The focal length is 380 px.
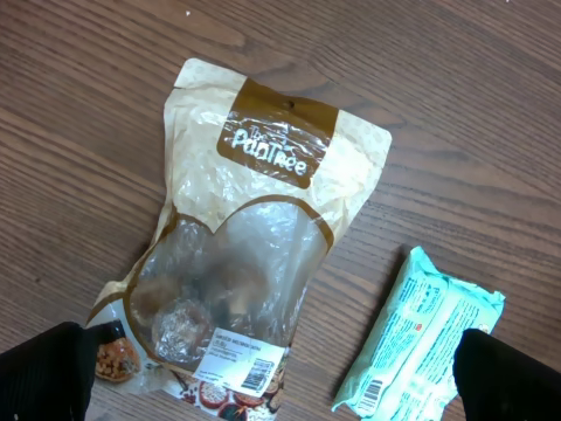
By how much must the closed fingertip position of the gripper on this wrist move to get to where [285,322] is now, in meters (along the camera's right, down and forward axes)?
(0.006, 0.039, 0.152)

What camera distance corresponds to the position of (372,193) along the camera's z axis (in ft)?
0.921

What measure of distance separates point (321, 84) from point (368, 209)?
9.7 centimetres

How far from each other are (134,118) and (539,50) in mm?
307

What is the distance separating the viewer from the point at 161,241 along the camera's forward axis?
0.234 meters

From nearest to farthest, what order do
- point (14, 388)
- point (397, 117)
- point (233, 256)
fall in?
point (14, 388) → point (233, 256) → point (397, 117)

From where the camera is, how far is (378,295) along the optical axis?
28.2 centimetres

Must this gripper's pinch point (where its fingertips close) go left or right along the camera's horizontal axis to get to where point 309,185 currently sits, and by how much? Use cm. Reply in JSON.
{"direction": "right", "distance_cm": 2.3}

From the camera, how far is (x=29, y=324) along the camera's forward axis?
10.08 inches

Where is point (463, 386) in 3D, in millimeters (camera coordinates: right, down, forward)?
(45, 43, 94)

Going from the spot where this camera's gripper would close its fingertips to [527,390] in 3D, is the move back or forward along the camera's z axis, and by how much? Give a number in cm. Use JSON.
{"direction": "back", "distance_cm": 2.4}

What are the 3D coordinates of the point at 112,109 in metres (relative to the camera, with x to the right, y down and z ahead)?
(-0.117, -0.070, 0.261)

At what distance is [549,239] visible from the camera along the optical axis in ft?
0.969

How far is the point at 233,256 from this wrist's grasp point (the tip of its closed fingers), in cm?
14.7

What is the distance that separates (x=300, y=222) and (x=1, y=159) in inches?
8.23

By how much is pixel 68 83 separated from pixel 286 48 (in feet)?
0.508

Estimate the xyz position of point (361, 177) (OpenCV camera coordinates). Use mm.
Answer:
(57, -23, 267)

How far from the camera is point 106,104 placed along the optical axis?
0.854 ft

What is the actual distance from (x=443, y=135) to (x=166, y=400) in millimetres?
279

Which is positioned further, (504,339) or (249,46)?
(504,339)

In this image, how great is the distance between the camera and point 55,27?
256 millimetres

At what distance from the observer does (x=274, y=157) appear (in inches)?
9.94

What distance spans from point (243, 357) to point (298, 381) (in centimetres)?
6.5

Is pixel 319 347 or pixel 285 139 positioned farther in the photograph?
pixel 319 347

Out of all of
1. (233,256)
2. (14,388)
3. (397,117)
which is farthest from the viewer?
(397,117)

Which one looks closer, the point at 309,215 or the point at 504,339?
the point at 309,215

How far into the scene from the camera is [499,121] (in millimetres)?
290
